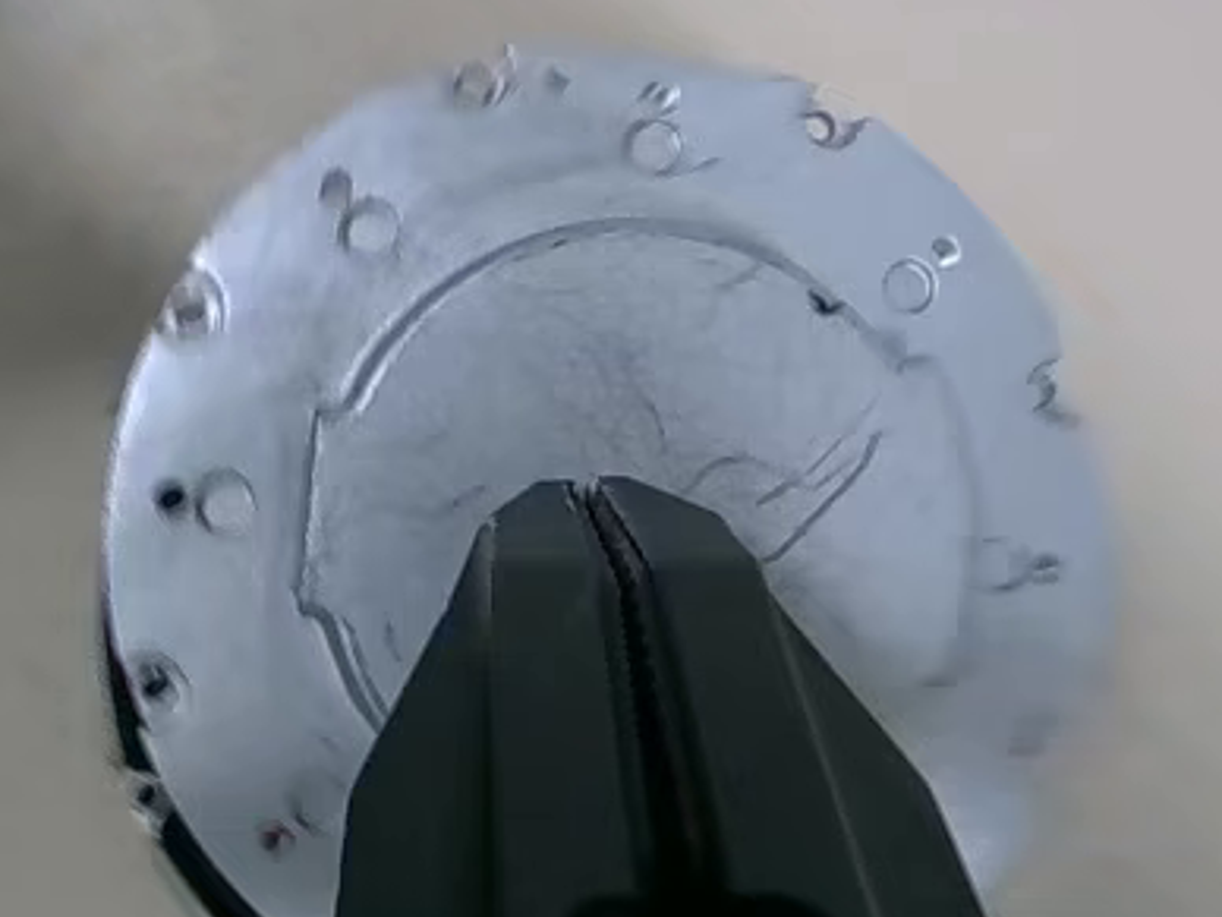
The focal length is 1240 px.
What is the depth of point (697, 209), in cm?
11.0
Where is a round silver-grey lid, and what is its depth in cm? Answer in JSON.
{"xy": [694, 282], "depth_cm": 10.9}
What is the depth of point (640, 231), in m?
0.109
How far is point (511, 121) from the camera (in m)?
0.111
